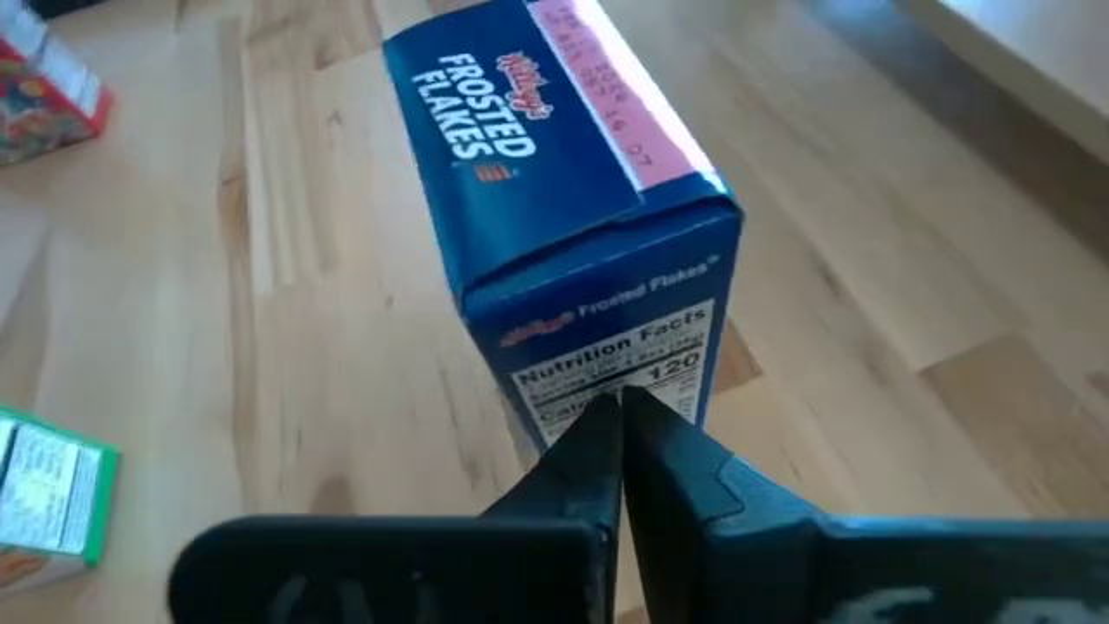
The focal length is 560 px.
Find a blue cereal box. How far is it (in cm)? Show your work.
Location: (586, 214)
Endpoints: (443, 255), (720, 178)
Size in pixels = √((720 − 443)² + (255 − 178)²) = 288 px
Actual size ≈ 4.2 cm
Depth = focal length × actual size ÷ size in pixels = 560 × 4.2 ÷ 288 = 8.2 cm
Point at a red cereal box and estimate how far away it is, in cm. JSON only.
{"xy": [56, 97], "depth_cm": 30.0}
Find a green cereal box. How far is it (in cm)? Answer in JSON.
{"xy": [59, 467], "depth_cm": 18.3}
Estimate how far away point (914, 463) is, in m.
0.168
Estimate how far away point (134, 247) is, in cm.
27.0
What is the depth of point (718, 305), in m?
0.097
